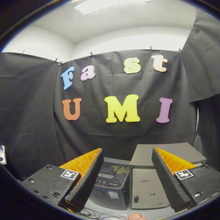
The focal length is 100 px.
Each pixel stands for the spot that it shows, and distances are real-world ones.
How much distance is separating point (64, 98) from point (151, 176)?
1380 millimetres

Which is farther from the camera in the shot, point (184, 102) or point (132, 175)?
point (184, 102)

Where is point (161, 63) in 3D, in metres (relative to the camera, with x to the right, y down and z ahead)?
(0.559, -0.632, 0.894)

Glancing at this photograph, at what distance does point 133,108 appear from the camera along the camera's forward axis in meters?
0.966

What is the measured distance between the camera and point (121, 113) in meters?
1.001

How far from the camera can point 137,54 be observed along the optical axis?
3.271 feet

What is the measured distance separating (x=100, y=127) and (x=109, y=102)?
0.334 m

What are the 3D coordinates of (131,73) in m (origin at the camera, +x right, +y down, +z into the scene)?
(0.215, -0.467, 0.998)

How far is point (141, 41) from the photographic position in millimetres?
1002

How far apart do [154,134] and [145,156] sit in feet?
1.686

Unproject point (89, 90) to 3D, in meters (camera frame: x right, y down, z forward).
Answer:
(-0.249, -0.262, 1.142)

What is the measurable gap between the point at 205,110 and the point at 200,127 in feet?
0.662

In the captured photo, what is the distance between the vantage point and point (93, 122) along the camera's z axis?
3.658ft

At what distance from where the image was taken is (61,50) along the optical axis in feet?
4.391

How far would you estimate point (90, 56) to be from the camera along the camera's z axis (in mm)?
1205

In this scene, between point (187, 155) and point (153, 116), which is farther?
point (153, 116)

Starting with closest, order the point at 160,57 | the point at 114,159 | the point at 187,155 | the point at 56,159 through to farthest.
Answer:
the point at 187,155
the point at 114,159
the point at 160,57
the point at 56,159

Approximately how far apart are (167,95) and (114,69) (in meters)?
0.682

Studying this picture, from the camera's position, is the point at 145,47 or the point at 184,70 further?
the point at 145,47

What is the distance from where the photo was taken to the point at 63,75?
1.314 meters

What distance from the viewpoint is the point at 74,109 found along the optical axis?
1.212 m

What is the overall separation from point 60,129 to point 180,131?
149.5 centimetres

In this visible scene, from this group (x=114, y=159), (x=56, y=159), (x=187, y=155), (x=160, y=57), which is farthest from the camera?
(x=56, y=159)
